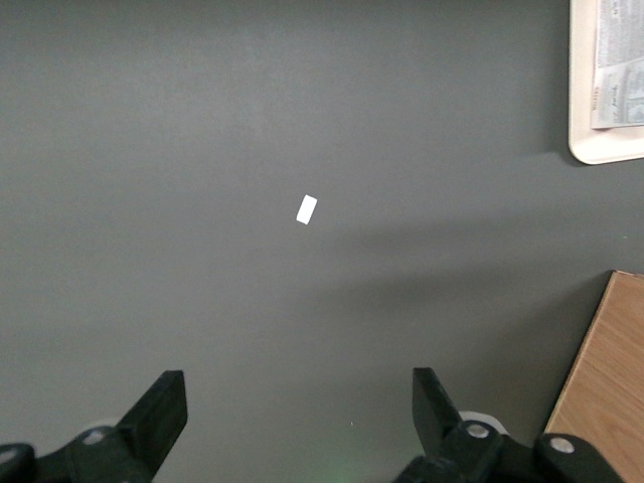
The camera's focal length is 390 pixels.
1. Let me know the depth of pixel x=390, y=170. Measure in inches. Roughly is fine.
21 inches
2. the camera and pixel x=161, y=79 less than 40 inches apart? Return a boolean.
true
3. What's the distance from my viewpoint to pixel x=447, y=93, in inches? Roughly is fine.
20 inches
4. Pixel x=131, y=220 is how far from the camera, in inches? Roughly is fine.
21 inches
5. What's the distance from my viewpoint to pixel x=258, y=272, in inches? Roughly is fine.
22 inches
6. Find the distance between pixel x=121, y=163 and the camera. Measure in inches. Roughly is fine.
21 inches
